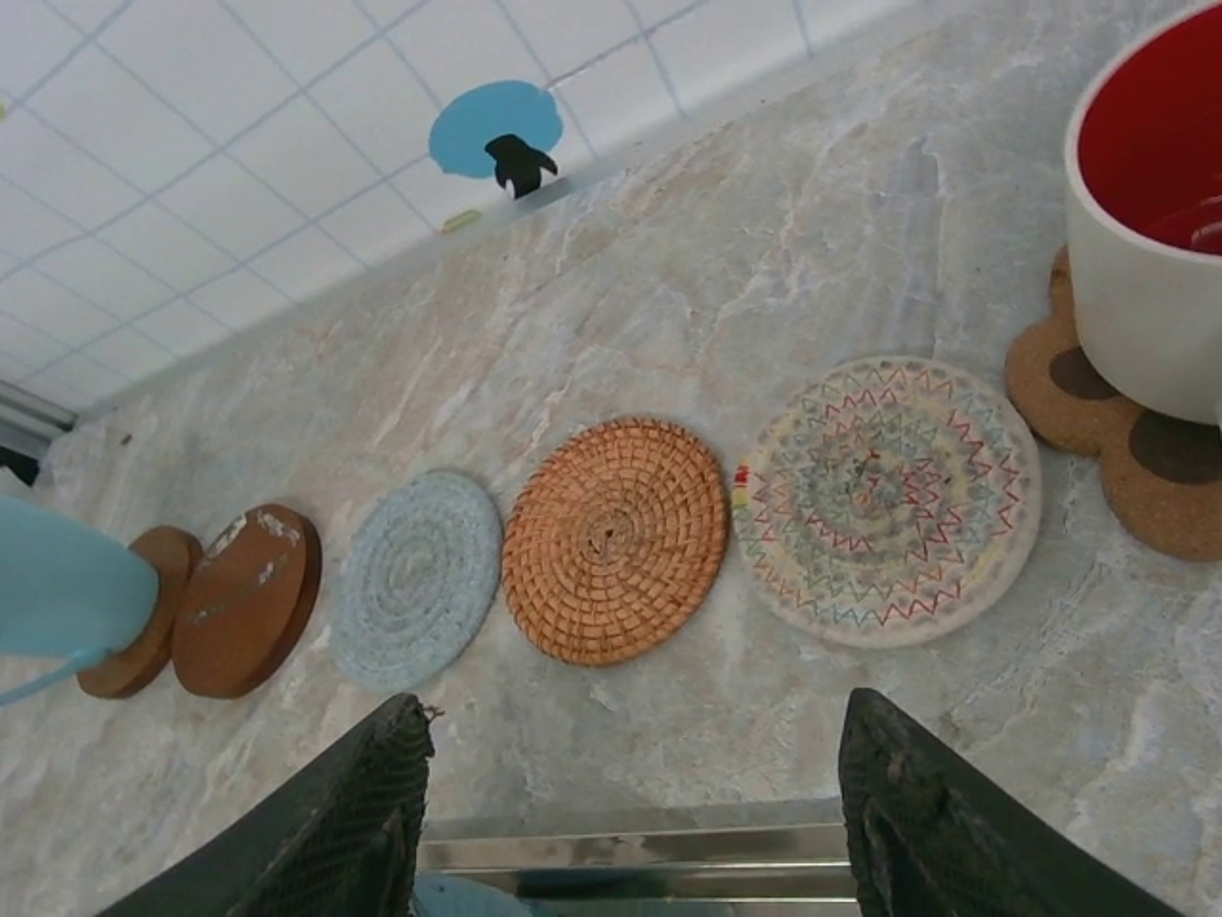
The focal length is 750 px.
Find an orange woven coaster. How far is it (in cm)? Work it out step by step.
Location: (617, 541)
Endpoints: (574, 664), (655, 420)
Apparent size = √((655 − 574)² + (664 − 420)²) = 257 px
Physical size ≈ 10.6 cm
Distance from the camera = focal length × physical size ÷ apparent size = 750 × 10.6 ÷ 257 = 30.9 cm
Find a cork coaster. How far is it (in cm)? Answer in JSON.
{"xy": [1129, 428], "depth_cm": 22.5}
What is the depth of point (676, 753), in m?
0.260
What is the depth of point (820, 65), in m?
0.396
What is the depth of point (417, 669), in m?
0.330
